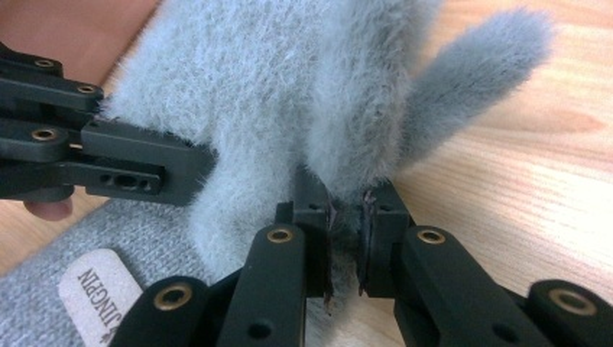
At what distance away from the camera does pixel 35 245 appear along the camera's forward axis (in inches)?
7.95

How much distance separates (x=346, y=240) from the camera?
3.72 inches

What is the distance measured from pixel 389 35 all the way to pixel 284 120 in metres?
0.04

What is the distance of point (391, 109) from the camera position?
8.0cm

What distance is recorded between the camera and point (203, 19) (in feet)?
0.29

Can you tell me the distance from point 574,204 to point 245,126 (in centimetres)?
13.5

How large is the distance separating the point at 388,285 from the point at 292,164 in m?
0.04

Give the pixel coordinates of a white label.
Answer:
[93, 288]

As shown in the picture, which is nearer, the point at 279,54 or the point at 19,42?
the point at 279,54

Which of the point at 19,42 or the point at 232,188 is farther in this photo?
the point at 19,42

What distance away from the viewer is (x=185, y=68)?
0.291 ft

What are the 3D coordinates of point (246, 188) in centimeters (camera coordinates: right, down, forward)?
(-1.8, 0.5, 9.6)

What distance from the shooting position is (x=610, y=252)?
0.390ft

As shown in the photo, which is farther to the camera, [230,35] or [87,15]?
[87,15]

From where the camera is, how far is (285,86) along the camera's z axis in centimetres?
8.8

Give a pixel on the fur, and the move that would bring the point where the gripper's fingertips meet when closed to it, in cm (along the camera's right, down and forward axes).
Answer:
[289, 87], offset (-1.3, -3.1, -2.4)

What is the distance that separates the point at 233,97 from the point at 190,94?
0.01 metres

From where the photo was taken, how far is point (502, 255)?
0.13m

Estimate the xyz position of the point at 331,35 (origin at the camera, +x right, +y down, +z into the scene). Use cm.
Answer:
(0.7, -3.6, 8.1)
